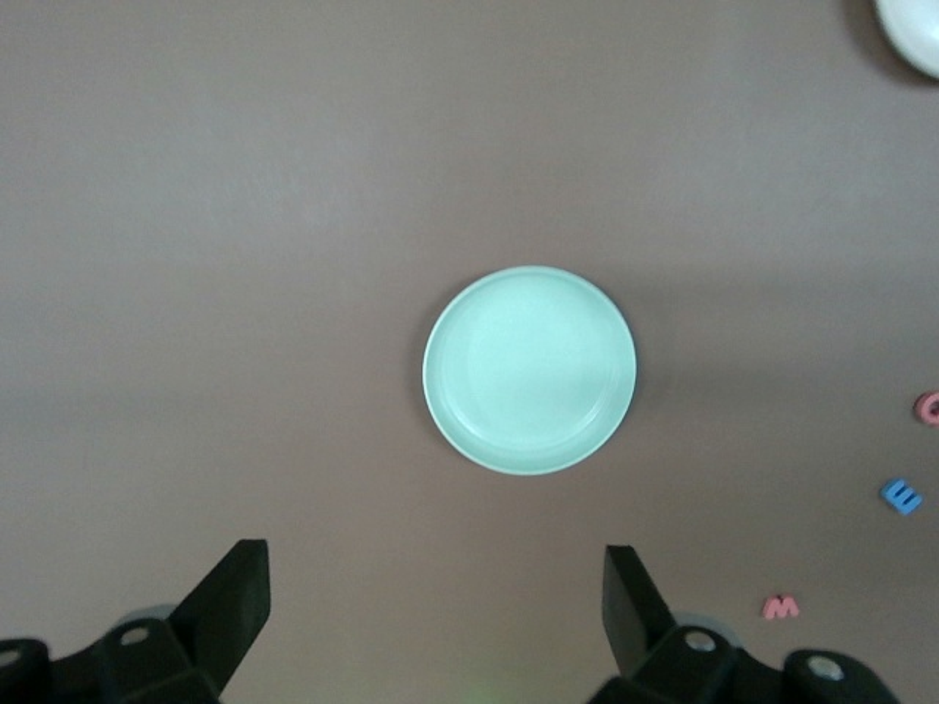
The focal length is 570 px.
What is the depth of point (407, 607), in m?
0.61
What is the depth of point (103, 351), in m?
0.55
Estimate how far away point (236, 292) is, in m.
0.54
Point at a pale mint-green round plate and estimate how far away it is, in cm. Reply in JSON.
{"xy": [530, 358], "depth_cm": 55.0}
